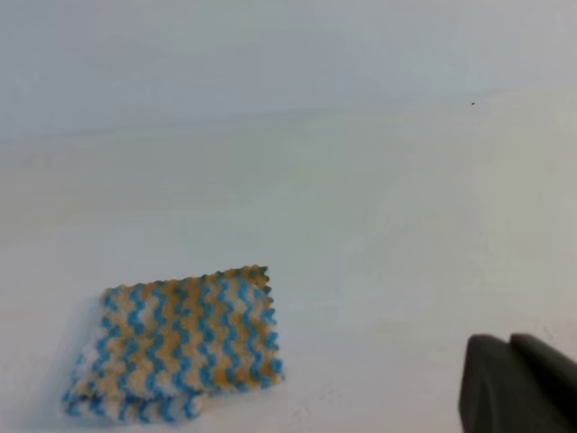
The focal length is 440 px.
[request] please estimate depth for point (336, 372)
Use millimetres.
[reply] about 283 mm
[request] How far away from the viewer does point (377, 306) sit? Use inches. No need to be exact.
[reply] about 13 in
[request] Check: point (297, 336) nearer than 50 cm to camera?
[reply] yes
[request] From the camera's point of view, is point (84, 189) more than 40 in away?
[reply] no
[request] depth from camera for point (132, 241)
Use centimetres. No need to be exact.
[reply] about 39 cm
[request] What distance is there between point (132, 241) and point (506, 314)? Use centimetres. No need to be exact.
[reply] about 31 cm
